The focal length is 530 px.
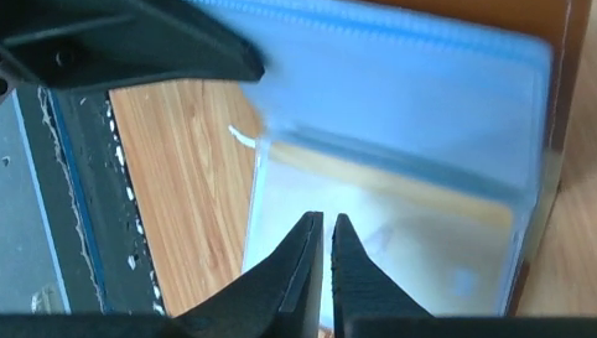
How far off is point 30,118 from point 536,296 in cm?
36.2

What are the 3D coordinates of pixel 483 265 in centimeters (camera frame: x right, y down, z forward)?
(5.3, 2.8, 15.0)

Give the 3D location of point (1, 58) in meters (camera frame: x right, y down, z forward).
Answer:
(-0.094, -0.036, 0.178)

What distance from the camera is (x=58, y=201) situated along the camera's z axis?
0.381 m

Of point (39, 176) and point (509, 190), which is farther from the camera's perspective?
point (39, 176)

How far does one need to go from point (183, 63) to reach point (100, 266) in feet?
0.775

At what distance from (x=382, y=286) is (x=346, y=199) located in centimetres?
8.6

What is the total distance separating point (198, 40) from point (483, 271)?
0.102 m

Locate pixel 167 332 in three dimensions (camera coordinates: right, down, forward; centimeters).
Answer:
(-0.8, 1.1, 3.6)

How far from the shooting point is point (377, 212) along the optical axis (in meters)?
0.169

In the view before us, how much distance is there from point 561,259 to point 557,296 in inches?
0.45

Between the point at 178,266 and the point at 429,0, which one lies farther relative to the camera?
the point at 178,266

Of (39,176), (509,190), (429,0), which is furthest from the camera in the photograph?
(39,176)

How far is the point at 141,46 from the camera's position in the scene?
159 millimetres

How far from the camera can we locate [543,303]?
0.153 m

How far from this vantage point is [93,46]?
0.173 m

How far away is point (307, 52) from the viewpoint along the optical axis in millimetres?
131

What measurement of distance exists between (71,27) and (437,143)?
109 mm

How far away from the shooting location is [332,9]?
11.3 cm

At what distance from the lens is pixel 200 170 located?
0.871 feet

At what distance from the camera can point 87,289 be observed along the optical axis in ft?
1.207

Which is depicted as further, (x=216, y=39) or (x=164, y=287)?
(x=164, y=287)

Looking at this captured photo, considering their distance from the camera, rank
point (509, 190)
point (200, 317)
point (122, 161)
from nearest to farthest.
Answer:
1. point (200, 317)
2. point (509, 190)
3. point (122, 161)
